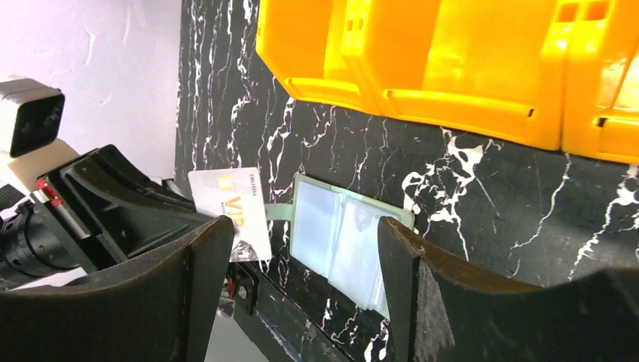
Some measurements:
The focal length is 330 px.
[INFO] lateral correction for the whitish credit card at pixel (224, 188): left
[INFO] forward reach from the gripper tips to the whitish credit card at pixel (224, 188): 7.4 cm
